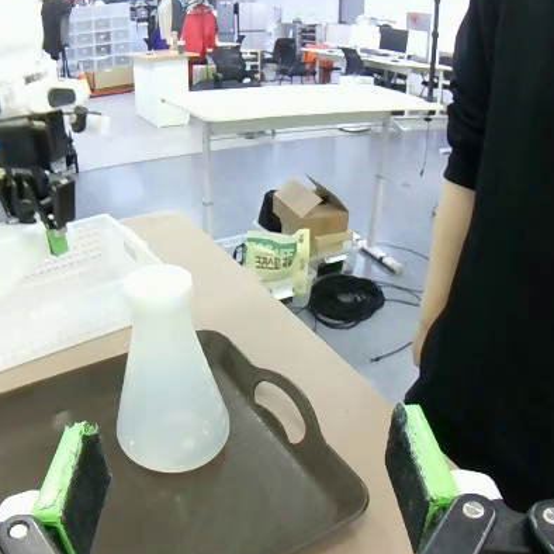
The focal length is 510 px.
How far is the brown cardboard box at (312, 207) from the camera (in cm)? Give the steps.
Actual size ~ 26.6 cm
Opposite edges: (280, 220), (337, 198)
Size in pixels = sqrt((337 - 280)**2 + (220 - 198)**2) = 61 px
Distance from the camera = focal length * actual size / size in pixels = 510 * 26.6 / 61 = 222.4 cm
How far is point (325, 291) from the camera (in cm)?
218.8
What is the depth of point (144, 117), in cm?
576.5
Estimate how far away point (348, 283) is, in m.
2.16
